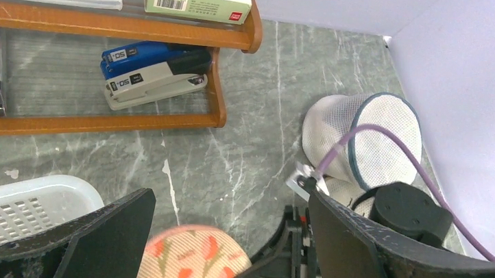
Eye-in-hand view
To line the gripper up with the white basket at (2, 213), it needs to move 21.2 cm to the left.
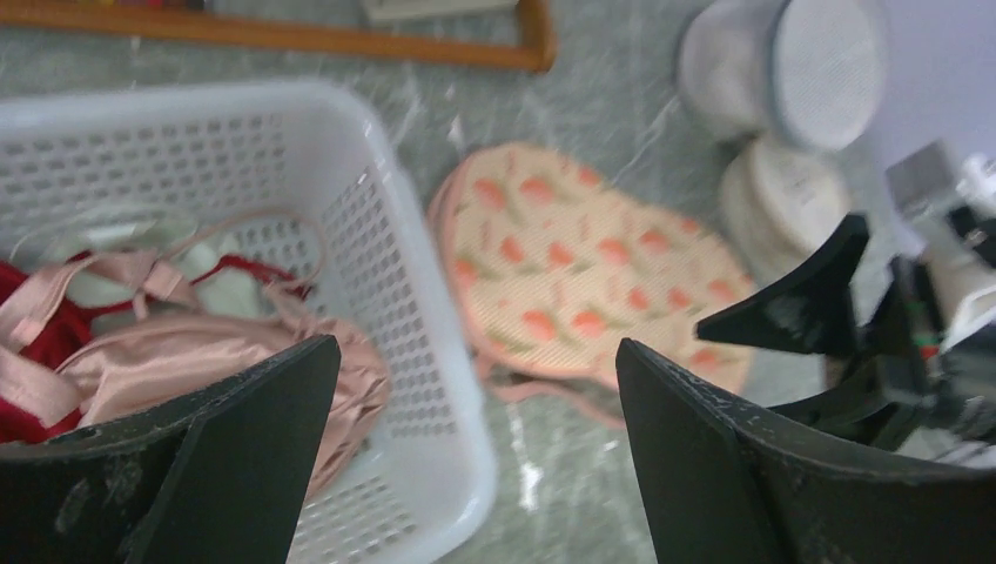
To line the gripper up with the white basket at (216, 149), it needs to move 15.3 cm to the left.
